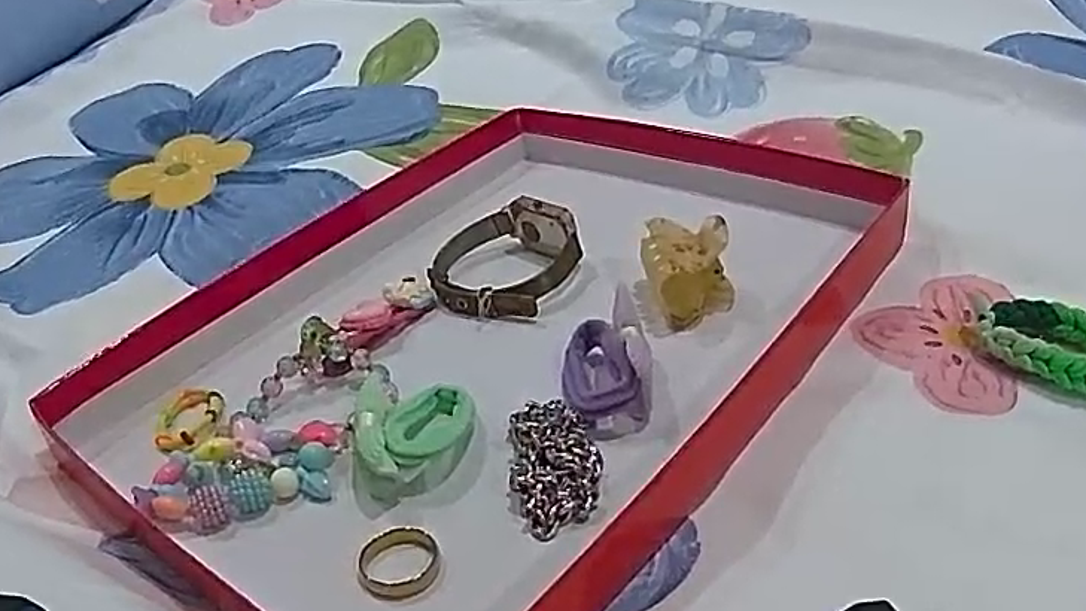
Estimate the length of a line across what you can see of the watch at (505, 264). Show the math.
Real span ≈ 6.3 cm
Opposite edges: (456, 314), (563, 207)
Apparent span = √((563 - 456)² + (314 - 207)²) = 151 px
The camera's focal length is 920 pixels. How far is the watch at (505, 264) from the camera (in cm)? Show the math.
Distance from the camera = focal length × real span / apparent span = 920 × 6.3 / 151 = 38.4 cm
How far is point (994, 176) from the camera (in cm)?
34.6
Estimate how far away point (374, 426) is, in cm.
28.4
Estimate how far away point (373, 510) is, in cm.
27.8
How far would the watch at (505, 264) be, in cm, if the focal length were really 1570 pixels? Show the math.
Distance from the camera = focal length × real span / apparent span = 1570 × 6.3 / 151 = 65.5 cm
